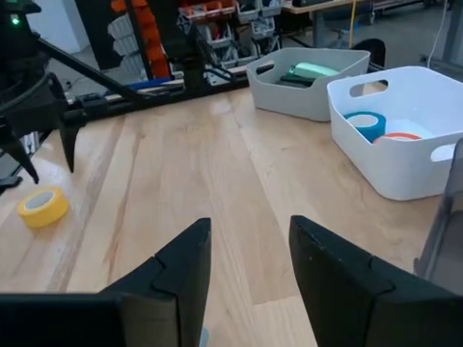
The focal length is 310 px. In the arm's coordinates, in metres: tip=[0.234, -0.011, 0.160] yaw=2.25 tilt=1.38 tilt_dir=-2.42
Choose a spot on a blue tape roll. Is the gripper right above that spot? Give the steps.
Blue tape roll: pixel (368, 121)
Going straight down, the gripper lands: below the image
Error right in the image ≈ 0.179 m
Error up in the image ≈ 0.328 m
Image right, in the arm's axes = (cos(yaw), sin(yaw)) = (cos(2.25), sin(2.25)) = (-0.628, 0.778)
Image up, in the arm's axes = (-sin(yaw), cos(yaw)) = (-0.778, -0.628)
Move = error right × image right + error up × image up = 0.179 × (-0.628, 0.778) + 0.328 × (-0.778, -0.628) = (-0.368, -0.067) m
New position = tip + move = (0.234, -0.011) + (-0.368, -0.067) = (-0.134, -0.078) m
Distance to move = √((-0.368)² + (-0.067)²) = 0.374 m
Lined up (within 0.02 m)? 0.374 ≥ 0.02, so no
